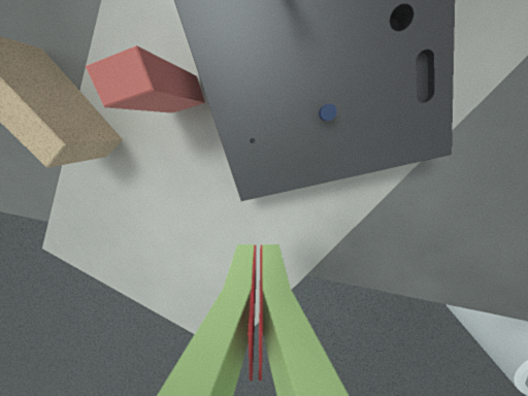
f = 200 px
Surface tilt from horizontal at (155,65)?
about 90 deg
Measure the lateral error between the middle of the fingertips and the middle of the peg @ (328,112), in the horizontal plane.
about 80 mm
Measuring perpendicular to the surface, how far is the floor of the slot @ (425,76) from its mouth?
about 6 mm
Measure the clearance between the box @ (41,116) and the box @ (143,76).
about 59 mm
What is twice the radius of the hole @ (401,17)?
about 13 mm
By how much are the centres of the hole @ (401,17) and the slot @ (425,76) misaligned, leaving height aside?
about 36 mm
